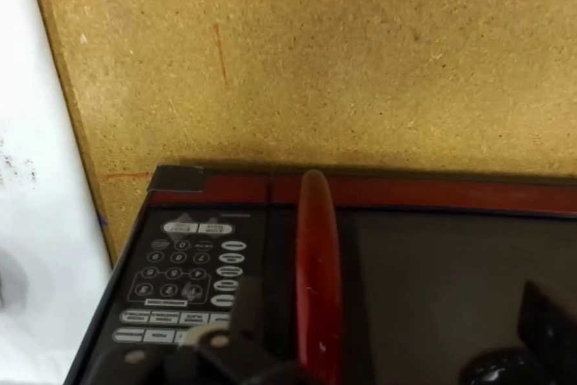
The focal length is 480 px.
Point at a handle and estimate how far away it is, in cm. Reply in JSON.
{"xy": [318, 242], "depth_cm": 28.2}
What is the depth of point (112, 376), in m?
0.100
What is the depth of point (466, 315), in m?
0.313
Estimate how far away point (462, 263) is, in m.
0.345
